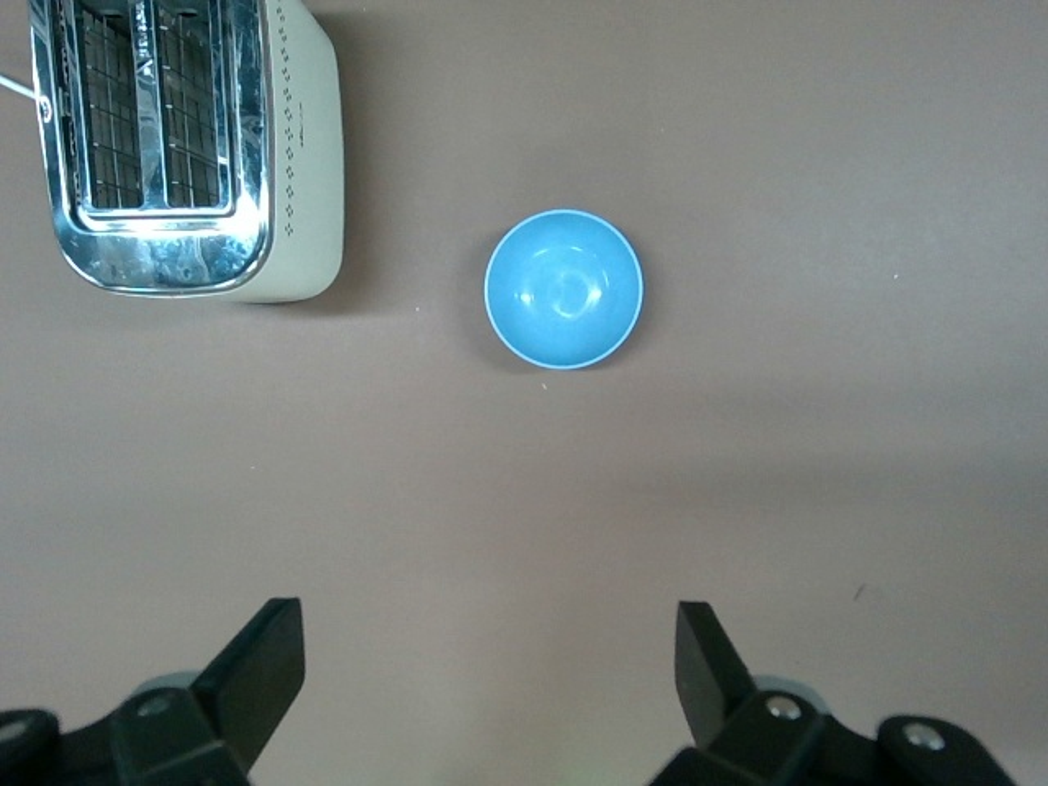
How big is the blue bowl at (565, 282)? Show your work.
Actual size ~ 13.9 cm
Edge pixels: (564, 210), (564, 369)
Size in the image = 369 - 210 = 159 px
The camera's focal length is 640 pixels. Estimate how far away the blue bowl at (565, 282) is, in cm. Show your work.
Distance from the camera = focal length * actual size / size in the image = 640 * 13.9 / 159 = 55.9 cm
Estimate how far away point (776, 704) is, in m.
0.106
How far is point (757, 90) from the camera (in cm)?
57.0
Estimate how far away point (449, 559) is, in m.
0.628
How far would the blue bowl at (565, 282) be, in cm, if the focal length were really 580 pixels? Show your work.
Distance from the camera = focal length * actual size / size in the image = 580 * 13.9 / 159 = 50.7 cm
